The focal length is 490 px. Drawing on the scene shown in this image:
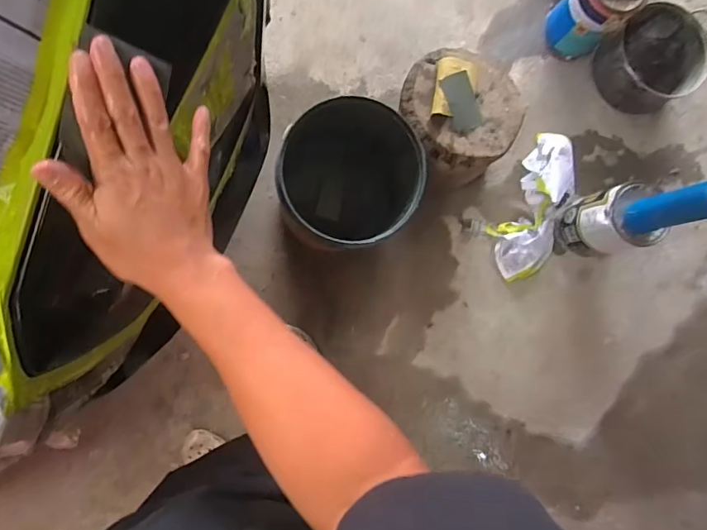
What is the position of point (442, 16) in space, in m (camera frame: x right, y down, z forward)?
(0.238, -0.681, 1.407)

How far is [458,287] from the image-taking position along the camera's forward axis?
1345 millimetres

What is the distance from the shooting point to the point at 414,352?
1.321 m

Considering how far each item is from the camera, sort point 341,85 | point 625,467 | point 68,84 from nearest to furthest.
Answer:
point 68,84
point 625,467
point 341,85

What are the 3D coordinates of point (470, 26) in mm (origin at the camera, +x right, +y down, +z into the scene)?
(319, -663, 1432)

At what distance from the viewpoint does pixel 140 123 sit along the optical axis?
1.143ft

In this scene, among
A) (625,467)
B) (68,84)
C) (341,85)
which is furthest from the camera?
(341,85)

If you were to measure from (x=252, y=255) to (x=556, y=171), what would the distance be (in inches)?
31.94

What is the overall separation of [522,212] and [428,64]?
47.8cm

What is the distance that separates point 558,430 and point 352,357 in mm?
627

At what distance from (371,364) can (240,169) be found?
68.8 cm

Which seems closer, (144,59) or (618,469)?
(144,59)

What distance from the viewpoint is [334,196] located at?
116.5cm

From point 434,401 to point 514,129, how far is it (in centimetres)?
67.9

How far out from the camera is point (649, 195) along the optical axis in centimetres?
118.1

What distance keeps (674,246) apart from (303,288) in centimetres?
103.0

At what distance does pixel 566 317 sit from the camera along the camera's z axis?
4.568ft

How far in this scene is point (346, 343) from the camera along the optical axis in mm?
1260

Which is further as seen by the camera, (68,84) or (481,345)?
(481,345)

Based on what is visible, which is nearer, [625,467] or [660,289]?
[625,467]

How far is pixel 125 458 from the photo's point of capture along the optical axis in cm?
117.8

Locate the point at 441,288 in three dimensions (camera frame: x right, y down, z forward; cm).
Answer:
(23.0, 6.4, 134.0)

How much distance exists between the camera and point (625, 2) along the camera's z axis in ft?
4.212
